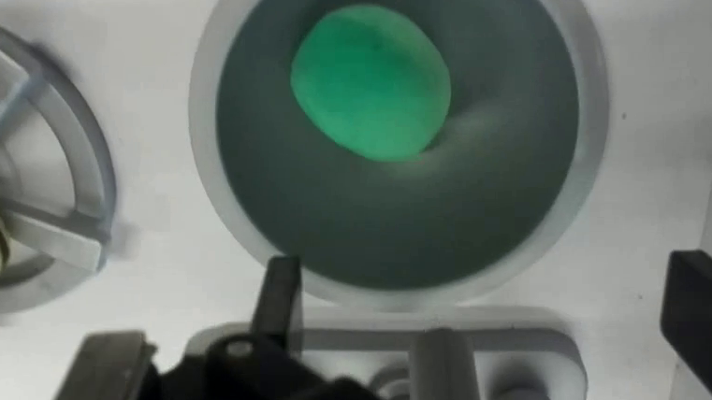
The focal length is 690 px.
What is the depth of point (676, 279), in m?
0.159
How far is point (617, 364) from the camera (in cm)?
31.2
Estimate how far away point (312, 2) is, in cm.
26.7
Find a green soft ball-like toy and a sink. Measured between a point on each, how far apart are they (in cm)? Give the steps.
Green soft ball-like toy: at (373, 80), depth ≈ 27.0 cm
Sink: at (496, 220), depth ≈ 28.3 cm
Gap in the image plane ≈ 7.5 cm
Depth gap = 28.3 − 27.0 = 1.3 cm
Total distance = √(gap in the image plane² + depth gap²) = √(7.5² + 1.3²) = 7.6 cm
